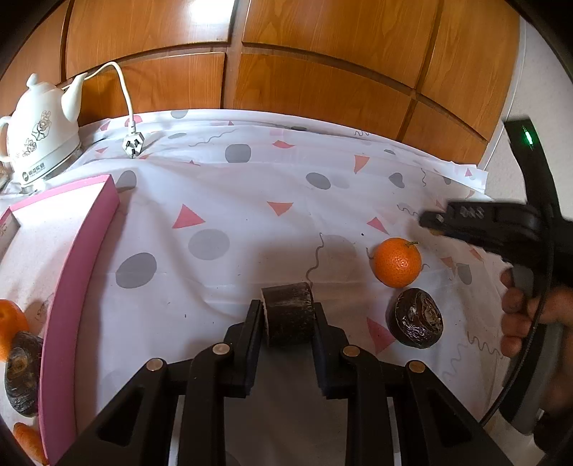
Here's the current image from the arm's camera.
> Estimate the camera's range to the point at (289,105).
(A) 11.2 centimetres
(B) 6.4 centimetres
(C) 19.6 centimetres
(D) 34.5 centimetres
D
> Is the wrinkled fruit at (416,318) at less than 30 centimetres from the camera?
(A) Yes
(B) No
A
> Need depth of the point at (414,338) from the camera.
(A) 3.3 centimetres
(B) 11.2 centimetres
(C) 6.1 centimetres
B
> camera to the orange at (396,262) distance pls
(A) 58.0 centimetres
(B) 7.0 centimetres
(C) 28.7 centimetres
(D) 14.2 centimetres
D
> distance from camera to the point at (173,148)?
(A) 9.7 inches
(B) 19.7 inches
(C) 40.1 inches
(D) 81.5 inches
A
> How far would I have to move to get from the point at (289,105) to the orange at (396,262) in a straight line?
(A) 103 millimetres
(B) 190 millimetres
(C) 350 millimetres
C
